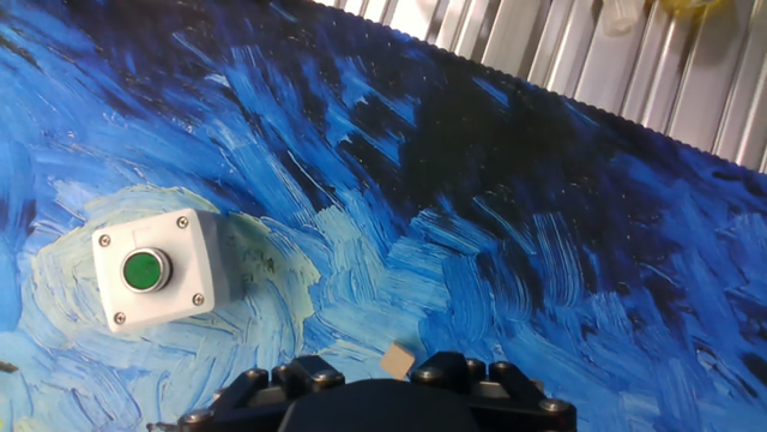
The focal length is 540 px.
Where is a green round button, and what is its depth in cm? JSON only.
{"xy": [142, 270], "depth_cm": 33.3}
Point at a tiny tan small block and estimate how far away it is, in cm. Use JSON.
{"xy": [398, 360], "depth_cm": 39.3}
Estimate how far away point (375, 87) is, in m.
0.424
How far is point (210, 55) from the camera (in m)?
0.428
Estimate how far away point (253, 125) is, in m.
0.423
